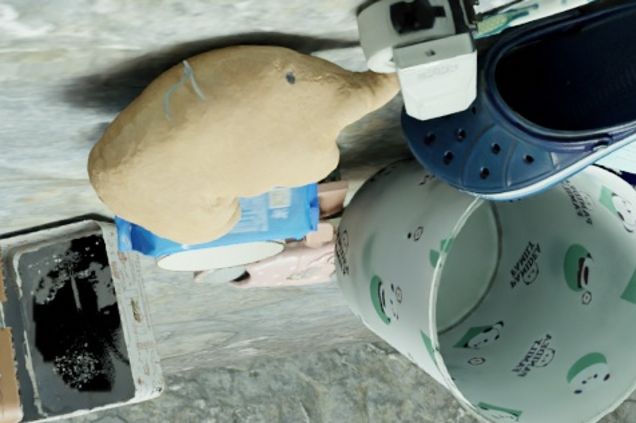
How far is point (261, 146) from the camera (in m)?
0.75
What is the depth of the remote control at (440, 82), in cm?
76.2
